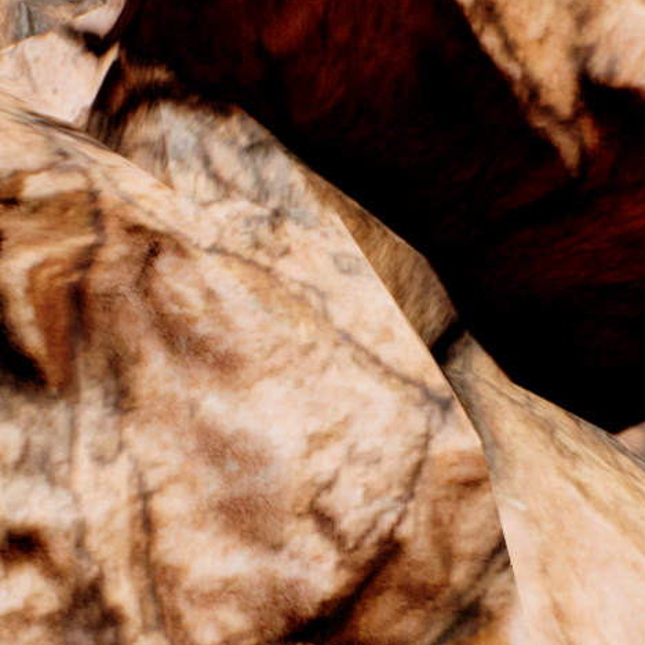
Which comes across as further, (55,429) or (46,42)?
(46,42)

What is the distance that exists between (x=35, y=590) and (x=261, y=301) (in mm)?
2960

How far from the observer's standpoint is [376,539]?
3.32 metres

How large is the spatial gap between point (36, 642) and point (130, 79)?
535 centimetres

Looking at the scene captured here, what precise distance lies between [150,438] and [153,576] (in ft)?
3.58

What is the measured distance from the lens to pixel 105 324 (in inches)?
133

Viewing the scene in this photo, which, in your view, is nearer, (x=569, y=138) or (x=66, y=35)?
(x=569, y=138)

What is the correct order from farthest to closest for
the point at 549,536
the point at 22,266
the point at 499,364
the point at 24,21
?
the point at 24,21 → the point at 499,364 → the point at 549,536 → the point at 22,266

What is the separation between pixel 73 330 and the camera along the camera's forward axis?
3.34 meters

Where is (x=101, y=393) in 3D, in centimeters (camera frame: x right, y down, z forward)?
(-177, 58, 347)

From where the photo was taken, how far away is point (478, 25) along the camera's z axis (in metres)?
4.09

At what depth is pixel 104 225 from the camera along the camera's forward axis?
3.84m

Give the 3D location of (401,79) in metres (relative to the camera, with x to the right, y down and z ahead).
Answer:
(0.73, -2.22, 4.34)

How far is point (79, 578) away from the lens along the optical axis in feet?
10.9

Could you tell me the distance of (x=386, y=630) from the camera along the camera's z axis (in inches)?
126

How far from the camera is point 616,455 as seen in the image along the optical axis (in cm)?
552

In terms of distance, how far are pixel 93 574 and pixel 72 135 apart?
4446 mm

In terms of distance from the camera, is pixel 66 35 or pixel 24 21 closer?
pixel 66 35

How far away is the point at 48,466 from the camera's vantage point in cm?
340

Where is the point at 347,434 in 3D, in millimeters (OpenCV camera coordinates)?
(202, 903, 3420)

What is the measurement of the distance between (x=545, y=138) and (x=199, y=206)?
11.1 ft

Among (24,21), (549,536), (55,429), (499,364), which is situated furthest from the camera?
(24,21)

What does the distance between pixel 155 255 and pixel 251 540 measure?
2.50 m
